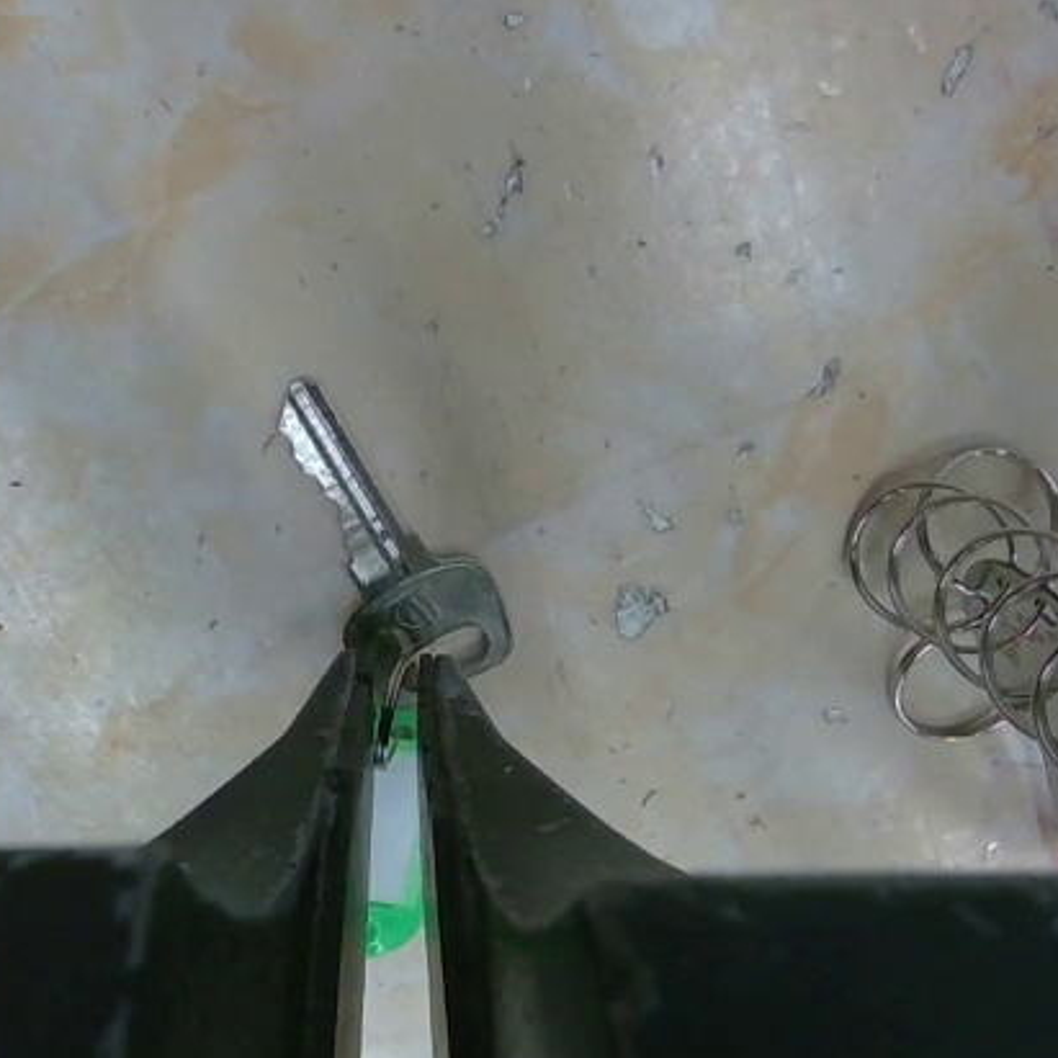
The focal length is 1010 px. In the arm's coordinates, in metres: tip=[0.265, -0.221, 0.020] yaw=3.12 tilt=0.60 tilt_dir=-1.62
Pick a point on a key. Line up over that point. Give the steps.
Key: at (341, 487)
Where the gripper would land: (397, 671)
Gap right in the image ≈ -0.009 m
Gap up in the image ≈ 0.028 m
Image right, in the arm's axes = (cos(yaw), sin(yaw)) = (cos(3.12), sin(3.12)) = (-1.000, 0.022)
Image up, in the arm's axes = (-sin(yaw), cos(yaw)) = (-0.022, -1.000)
Move = gap right × image right + gap up × image up = -0.009 × (-1.000, 0.022) + 0.028 × (-0.022, -1.000) = (0.008, -0.028) m
Target = tip + move = (0.265, -0.221) + (0.008, -0.028) = (0.273, -0.249) m
Distance to move = √(0.008² + (-0.028)²) = 0.029 m
Lined up before the move (within 0.02 m)? 0.029 ≥ 0.02, so no
